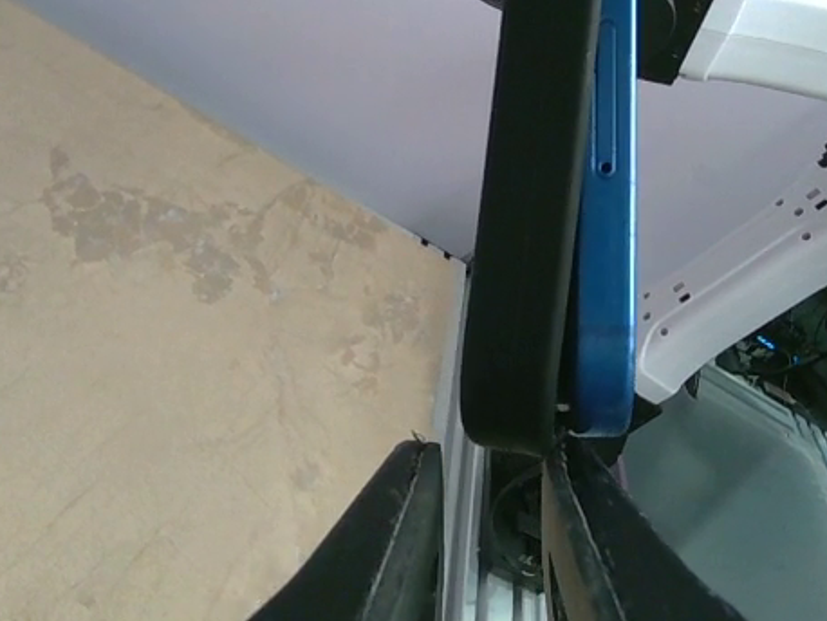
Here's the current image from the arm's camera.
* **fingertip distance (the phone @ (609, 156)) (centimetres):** 5
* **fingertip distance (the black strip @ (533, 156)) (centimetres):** 4
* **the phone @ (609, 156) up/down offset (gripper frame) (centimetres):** 4 up
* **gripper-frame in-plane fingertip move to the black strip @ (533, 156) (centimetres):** 1 to the right, 4 up
